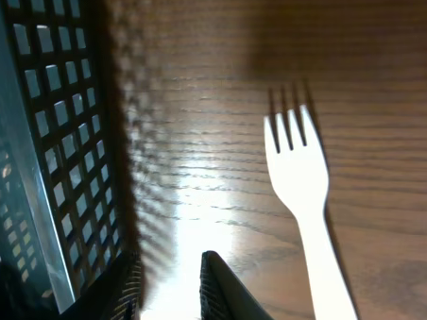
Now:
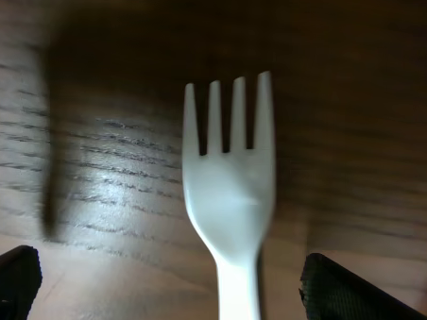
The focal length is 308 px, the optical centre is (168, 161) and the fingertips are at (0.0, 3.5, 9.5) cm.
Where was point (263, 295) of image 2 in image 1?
[337, 248]
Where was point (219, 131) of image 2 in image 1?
[286, 138]
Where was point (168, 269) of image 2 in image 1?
[267, 232]
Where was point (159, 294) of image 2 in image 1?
[265, 252]
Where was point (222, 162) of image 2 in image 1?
[291, 156]
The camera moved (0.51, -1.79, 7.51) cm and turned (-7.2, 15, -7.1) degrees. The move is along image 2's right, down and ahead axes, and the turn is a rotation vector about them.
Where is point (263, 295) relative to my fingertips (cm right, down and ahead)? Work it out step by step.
In image 1: (337, 248)
Lens distortion: small
Without the rotation = (337, 248) rotated by (7.2, -15, 7.1) degrees = (232, 214)
Disparity in y = 214 - 295 = -81 px
Pixels from centre = 214 - 161 = 53 px
Depth = (focal length × move down - pixels from centre × move ahead) / disparity = (308 × (-1.79) - 53 × 7.51) / (-81) = (-551.32 - 398.03) / (-81) = -949.35 / (-81) = 11.7 cm
Right of the camera = (x - centre x) × depth / focal length = (263 - 168) × 11.7 / 308 = 3.6 cm
Down from the camera = (y - centre y) × depth / focal length = (295 - 161) × 11.7 / 308 = 5.1 cm
From the fingertips = (right, down, depth) - fingertips = (3.6, 5.1, 11.7) - (0.0, 3.5, 9.5) = (3.6, 1.6, 2.2) cm
If I closed now, would that point be between the fingertips? no
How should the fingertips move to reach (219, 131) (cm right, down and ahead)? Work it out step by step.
In image 1: (286, 138)
Lens distortion: small
Without the rotation = (286, 138) rotated by (7.2, -15, 7.1) degrees = (205, 110)
Disparity in y = 110 - 131 = -21 px
Pixels from centre = 110 - 161 = -51 px
Depth = (focal length × move down - pixels from centre × move ahead) / disparity = (308 × (-1.79) - (-51) × 7.51) / (-21) = (-551.32 - (-383.01)) / (-21) = -168.31 / (-21) = 8.0 cm
Right of the camera = (x - centre x) × depth / focal length = (219 - 168) × 8.0 / 308 = 1.3 cm
Down from the camera = (y - centre y) × depth / focal length = (131 - 161) × 8.0 / 308 = -0.8 cm
From the fingertips = (right, down, depth) - fingertips = (1.3, -0.8, 8.0) - (0.0, 3.5, 9.5) = (1.3, -4.3, -1.5) cm
If I closed now, would that point be between the fingertips? no
